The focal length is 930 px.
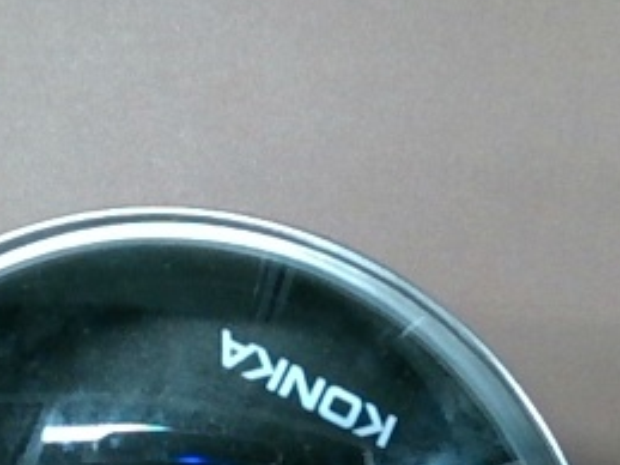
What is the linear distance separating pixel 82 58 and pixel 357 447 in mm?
141

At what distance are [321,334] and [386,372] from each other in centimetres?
1.4

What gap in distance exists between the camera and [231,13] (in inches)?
10.29

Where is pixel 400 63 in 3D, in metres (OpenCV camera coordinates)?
(0.024, -0.045, 0.265)

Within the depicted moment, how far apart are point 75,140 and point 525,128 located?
123mm

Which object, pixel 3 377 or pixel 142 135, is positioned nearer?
pixel 3 377

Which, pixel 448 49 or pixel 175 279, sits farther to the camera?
pixel 448 49

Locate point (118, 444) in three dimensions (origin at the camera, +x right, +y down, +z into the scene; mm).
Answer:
(-36, 40, 169)

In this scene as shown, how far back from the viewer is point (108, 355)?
0.17 metres

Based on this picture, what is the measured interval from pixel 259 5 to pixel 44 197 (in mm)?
79

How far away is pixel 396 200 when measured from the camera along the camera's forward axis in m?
0.26

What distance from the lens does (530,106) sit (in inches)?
10.50

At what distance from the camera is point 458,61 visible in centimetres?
26.6

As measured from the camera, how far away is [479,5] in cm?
26.7

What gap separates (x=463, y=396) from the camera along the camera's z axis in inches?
7.02

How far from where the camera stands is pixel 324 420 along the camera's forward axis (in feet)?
0.57

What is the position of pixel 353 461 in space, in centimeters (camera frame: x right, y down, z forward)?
(0.8, 4.3, 17.3)

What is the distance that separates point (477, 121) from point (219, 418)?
13.1 centimetres

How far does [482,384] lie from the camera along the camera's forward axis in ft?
0.58

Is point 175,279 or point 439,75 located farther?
point 439,75

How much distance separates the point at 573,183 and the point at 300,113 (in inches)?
3.03
